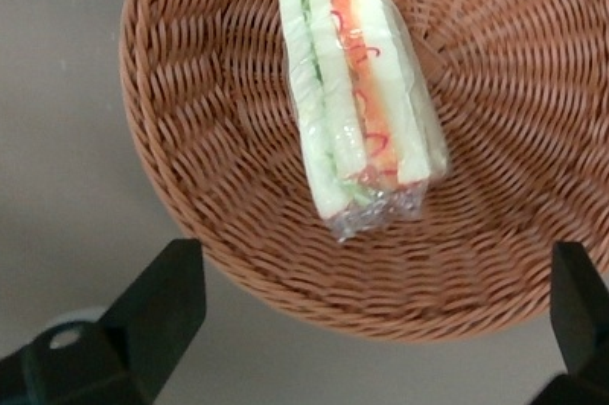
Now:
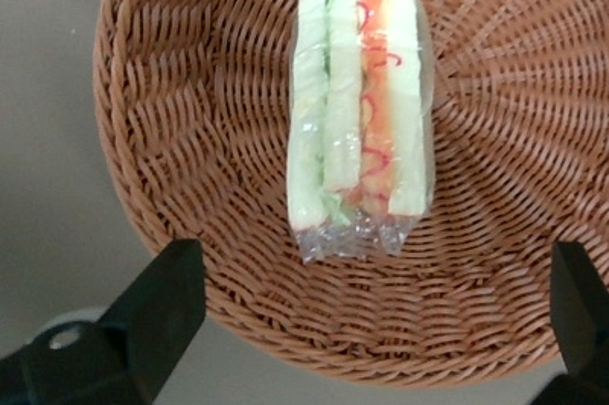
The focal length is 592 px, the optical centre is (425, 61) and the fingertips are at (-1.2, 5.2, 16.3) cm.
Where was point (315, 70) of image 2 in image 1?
[309, 81]
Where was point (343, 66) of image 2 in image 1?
[330, 70]
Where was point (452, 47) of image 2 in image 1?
[434, 25]
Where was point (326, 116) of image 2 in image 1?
[325, 117]
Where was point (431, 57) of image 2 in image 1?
[409, 41]
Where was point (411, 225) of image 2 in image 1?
[422, 189]
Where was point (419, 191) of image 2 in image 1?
[421, 157]
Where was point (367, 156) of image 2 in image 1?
[369, 140]
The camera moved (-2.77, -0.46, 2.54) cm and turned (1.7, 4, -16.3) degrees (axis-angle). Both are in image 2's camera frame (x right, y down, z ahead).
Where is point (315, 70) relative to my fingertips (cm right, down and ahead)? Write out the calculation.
Match in image 1: (309, 81)
Lens distortion: small
With the camera's turn undone = (309, 81) rotated by (-1.7, -4, 16.3) degrees = (262, 59)
Disparity in x = 262 - 315 = -53 px
Pixels from centre = 262 - 425 = -163 px
Depth = (focal length · move right - pixels from centre · move ahead) / disparity = (592 · (-2.77) - (-163) · 2.54) / (-53) = (-1639.84 - (-414.02)) / (-53) = -1225.82 / (-53) = 23.1 cm
Right of the camera = (x - centre x) · depth / focal length = (315 - 425) · 23.1 / 592 = -4.3 cm
Down from the camera = (y - centre y) · depth / focal length = (70 - 61) · 23.1 / 592 = 0.4 cm
Offset = (right, down, depth) - fingertips = (-4.3, 0.4, 23.1) - (-1.2, 5.2, 16.3) = (-3.1, -4.8, 6.8) cm
Would the fingertips close on that exact spot? no
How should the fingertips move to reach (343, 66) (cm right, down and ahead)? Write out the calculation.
Match in image 1: (330, 70)
Lens distortion: small
With the camera's turn undone = (330, 70) rotated by (-1.7, -4, 16.3) degrees = (286, 54)
Disparity in x = 286 - 343 = -57 px
Pixels from centre = 286 - 425 = -139 px
Depth = (focal length · move right - pixels from centre · move ahead) / disparity = (592 · (-2.77) - (-139) · 2.54) / (-57) = (-1639.84 - (-353.06)) / (-57) = -1286.78 / (-57) = 22.6 cm
Right of the camera = (x - centre x) · depth / focal length = (343 - 425) · 22.6 / 592 = -3.1 cm
Down from the camera = (y - centre y) · depth / focal length = (66 - 61) · 22.6 / 592 = 0.2 cm
Offset = (right, down, depth) - fingertips = (-3.1, 0.2, 22.6) - (-1.2, 5.2, 16.3) = (-1.9, -5.0, 6.3) cm
Would the fingertips close on that exact spot? no
